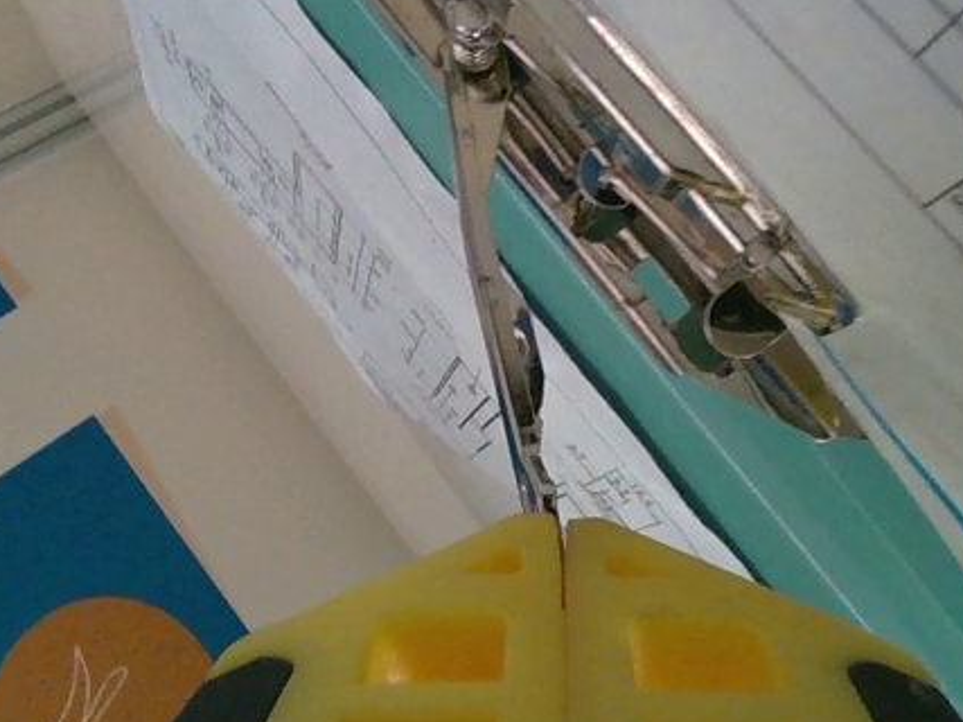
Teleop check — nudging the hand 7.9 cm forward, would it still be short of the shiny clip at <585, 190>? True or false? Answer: false
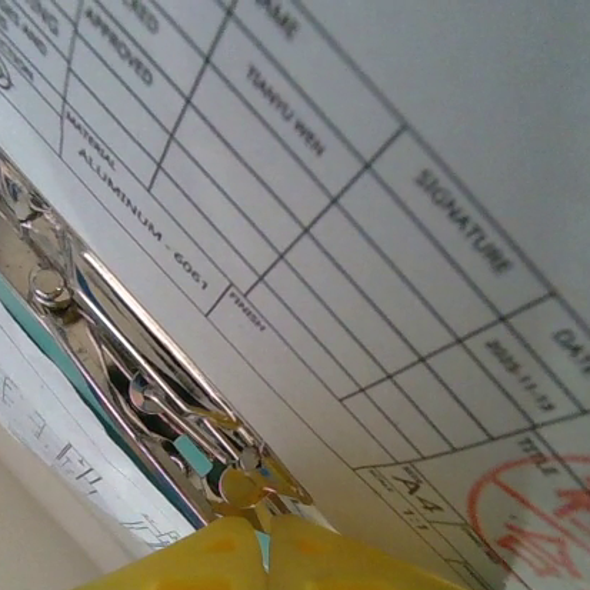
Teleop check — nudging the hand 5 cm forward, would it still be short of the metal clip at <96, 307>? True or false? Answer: false
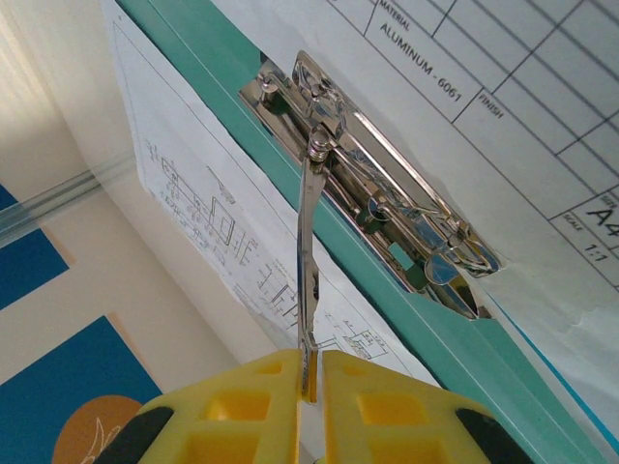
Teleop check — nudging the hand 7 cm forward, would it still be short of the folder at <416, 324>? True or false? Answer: false
